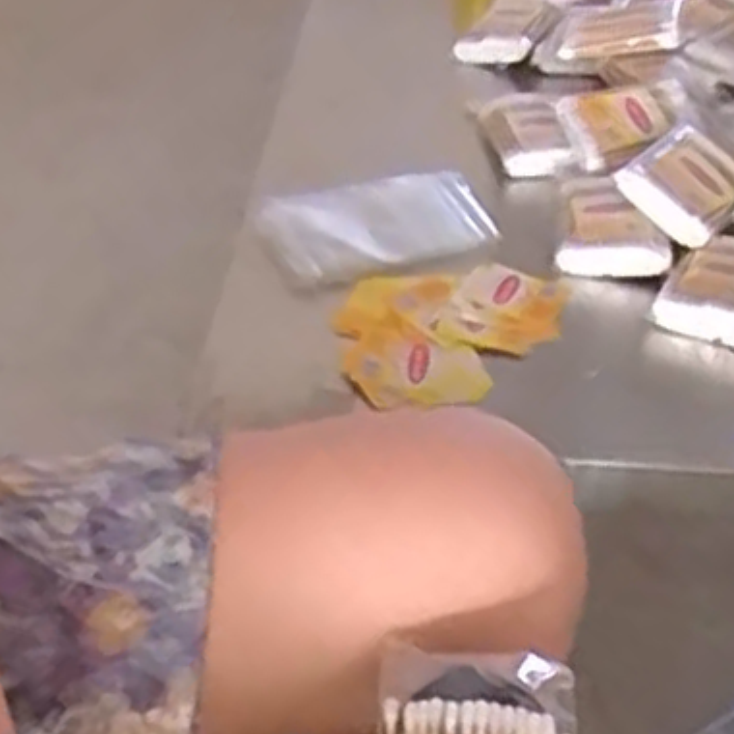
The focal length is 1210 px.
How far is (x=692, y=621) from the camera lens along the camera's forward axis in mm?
1044

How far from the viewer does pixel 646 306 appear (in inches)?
24.15

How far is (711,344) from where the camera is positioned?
0.579 meters

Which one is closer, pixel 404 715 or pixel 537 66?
pixel 404 715

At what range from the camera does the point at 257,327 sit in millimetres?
586

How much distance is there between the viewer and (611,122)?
674 mm

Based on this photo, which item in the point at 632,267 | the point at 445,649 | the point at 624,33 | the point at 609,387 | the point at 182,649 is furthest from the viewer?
the point at 624,33

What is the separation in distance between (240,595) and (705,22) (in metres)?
0.516

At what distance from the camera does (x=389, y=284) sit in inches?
23.64

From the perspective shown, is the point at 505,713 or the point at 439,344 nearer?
the point at 505,713

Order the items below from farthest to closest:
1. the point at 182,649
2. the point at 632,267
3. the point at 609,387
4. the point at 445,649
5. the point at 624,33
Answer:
the point at 624,33, the point at 632,267, the point at 609,387, the point at 445,649, the point at 182,649

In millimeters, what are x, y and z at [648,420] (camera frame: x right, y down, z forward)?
(125, 23, 540)

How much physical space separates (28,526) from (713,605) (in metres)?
0.794

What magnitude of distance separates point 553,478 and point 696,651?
24.23 inches

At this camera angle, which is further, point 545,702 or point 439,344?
point 439,344

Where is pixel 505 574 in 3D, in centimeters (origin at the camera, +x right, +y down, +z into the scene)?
(5.0, 7.5, 43.8)

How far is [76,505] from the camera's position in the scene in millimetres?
402

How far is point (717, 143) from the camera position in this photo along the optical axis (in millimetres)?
658

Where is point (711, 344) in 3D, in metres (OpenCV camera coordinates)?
(0.164, -0.011, 0.579)

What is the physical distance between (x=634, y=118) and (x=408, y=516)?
336 millimetres

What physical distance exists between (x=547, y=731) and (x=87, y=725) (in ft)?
0.474

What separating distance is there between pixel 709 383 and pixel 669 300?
0.145 ft

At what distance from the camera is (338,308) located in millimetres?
596
